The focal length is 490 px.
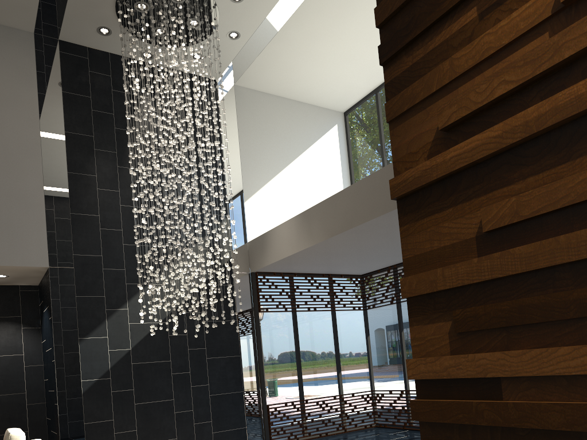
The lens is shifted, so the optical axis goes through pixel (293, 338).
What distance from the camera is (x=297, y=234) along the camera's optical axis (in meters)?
6.78

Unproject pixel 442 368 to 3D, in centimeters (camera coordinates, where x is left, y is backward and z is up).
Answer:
(-32, -104, -6)

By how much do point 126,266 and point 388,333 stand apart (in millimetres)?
4470

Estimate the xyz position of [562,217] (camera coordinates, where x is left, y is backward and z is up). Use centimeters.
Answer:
(-46, -84, 21)

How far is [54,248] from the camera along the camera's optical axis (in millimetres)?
6428

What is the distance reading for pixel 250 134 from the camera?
8.20 m

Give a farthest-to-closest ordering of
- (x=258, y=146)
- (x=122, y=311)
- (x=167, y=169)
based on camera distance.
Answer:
(x=258, y=146) → (x=122, y=311) → (x=167, y=169)

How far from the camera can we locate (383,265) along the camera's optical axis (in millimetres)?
8366

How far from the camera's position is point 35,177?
6.39 m

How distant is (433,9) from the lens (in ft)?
3.40

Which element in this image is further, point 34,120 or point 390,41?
point 34,120

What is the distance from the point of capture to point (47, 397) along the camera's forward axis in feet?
23.5

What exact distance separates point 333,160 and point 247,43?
2637 millimetres

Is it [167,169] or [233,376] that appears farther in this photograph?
[233,376]

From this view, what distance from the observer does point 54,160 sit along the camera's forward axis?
21.4 ft

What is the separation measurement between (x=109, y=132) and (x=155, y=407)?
12.9 feet

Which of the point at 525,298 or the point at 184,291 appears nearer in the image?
the point at 525,298

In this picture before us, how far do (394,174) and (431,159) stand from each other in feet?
0.43

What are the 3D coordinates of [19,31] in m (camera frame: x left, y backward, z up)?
(3.57, -6.44, 4.00)

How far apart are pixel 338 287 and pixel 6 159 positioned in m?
5.34

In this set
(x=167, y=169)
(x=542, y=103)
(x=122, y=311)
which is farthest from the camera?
(x=122, y=311)

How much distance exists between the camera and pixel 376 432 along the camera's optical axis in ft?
27.5

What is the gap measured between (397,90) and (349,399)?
7879 millimetres
